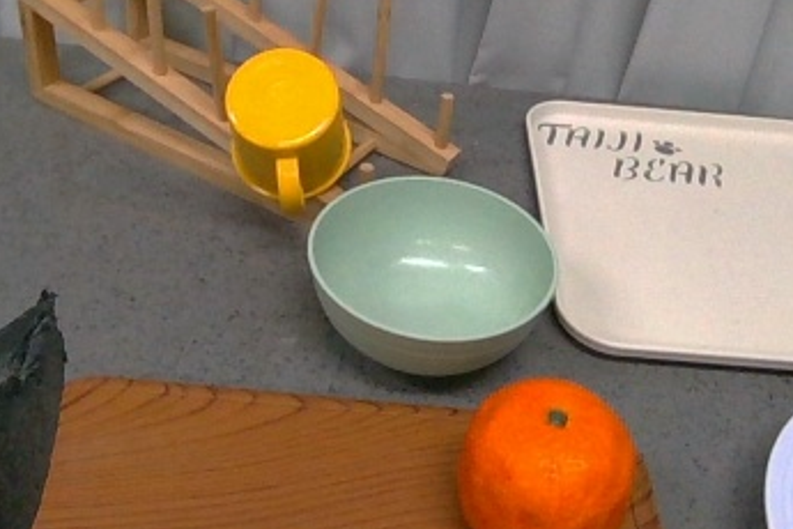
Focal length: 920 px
Compared with the jaws, the orange at pixel (545, 474) is off to the right.
Depth-wise, along the approach, the orange at pixel (545, 474) lies in front of the fingers by 0.17 m.
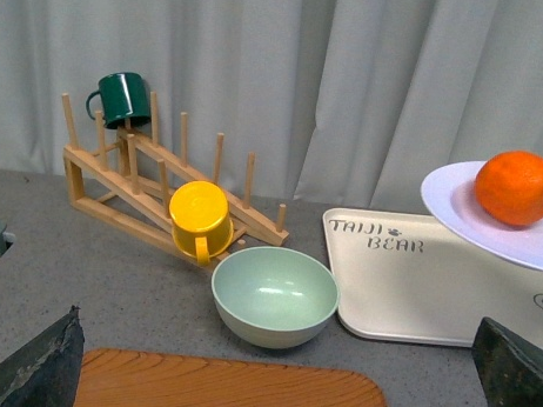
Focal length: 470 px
Compared with the jaws, the orange at pixel (520, 185) is off to the right.
Depth-wise, along the approach, the orange at pixel (520, 185) lies in front of the fingers by 0.33 m.
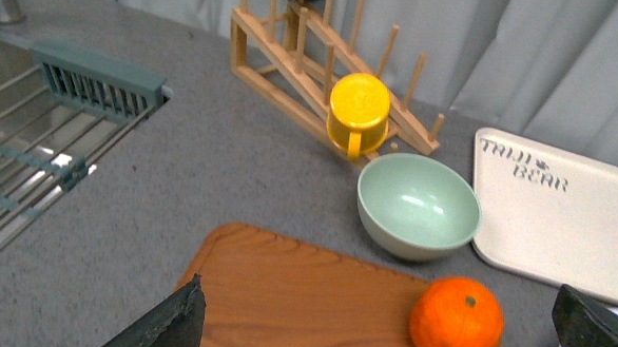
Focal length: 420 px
Compared with the jaws, the orange at pixel (456, 317) is off to the right.
Depth-wise, along the approach, the orange at pixel (456, 317) lies in front of the fingers by 0.17 m.
